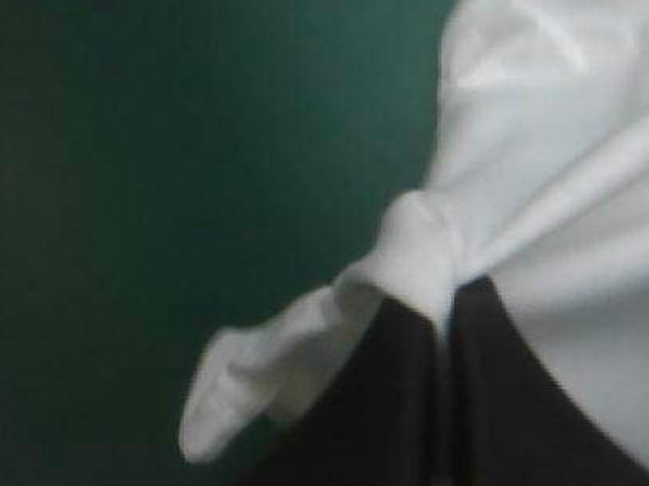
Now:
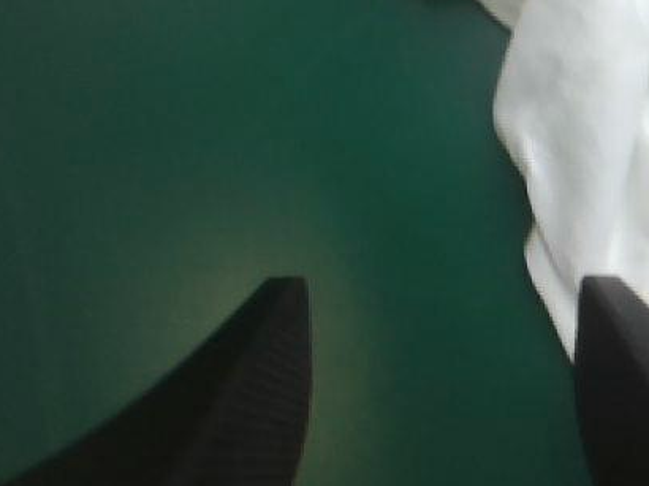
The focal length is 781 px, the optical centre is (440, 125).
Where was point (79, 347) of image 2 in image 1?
out of view
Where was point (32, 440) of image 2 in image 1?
out of view
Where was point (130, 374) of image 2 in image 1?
out of view
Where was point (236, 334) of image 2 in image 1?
on the gripper
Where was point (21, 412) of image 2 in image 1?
out of view
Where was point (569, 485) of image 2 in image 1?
out of view
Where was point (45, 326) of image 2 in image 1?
out of view
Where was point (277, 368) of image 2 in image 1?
on the gripper
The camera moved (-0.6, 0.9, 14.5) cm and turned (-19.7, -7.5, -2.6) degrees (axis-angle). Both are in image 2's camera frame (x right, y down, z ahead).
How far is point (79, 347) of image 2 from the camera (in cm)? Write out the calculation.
Same point in image 1: out of view, so can't triangulate
Depth by eye ≈ 25.5 cm
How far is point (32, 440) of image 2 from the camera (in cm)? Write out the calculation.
Same point in image 1: out of view, so can't triangulate
Depth by eye ≈ 25.5 cm
